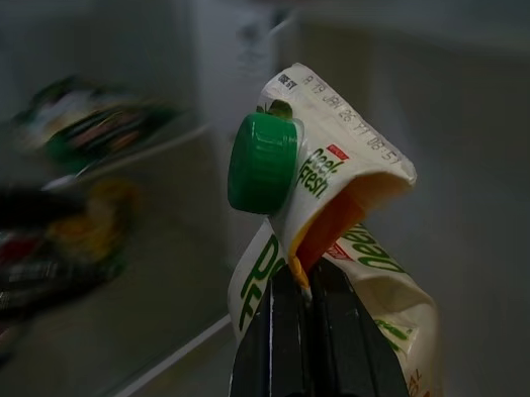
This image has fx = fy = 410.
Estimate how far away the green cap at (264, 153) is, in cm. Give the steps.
Real span ~ 2.5 cm
Edge pixels: (254, 212), (271, 116)
Span in pixels = sqrt((271 - 254)**2 + (212 - 116)**2) = 97 px
Depth = focal length * real span / span in pixels = 410 * 2.5 / 97 = 10.6 cm
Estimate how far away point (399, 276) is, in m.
0.11
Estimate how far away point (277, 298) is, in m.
0.09
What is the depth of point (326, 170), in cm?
9.0
